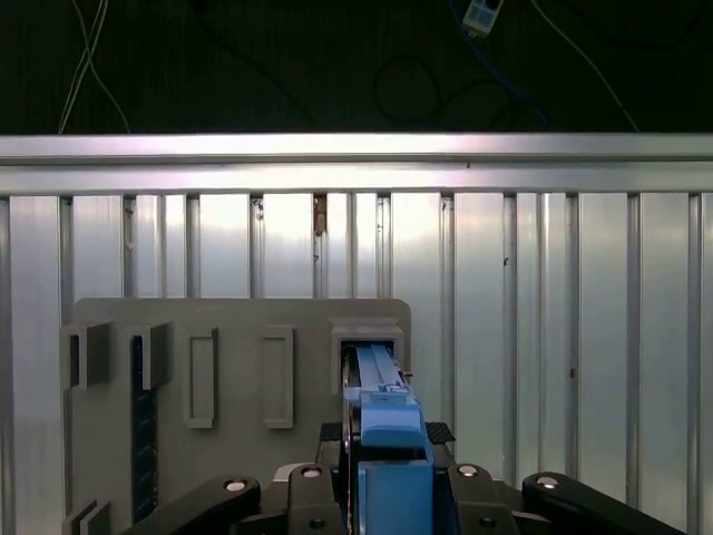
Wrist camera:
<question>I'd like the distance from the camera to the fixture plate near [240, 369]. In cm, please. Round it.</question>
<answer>Looks like 27 cm.</answer>
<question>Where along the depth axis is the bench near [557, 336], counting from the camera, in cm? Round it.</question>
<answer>28 cm, roughly.</answer>
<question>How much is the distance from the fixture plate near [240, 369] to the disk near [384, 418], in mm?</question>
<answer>My estimate is 167 mm.</answer>
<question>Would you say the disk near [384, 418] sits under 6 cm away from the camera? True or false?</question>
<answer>false</answer>
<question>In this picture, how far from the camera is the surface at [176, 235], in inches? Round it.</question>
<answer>Depth: 11 in.</answer>
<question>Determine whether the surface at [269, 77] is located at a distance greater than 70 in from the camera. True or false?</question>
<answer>false</answer>
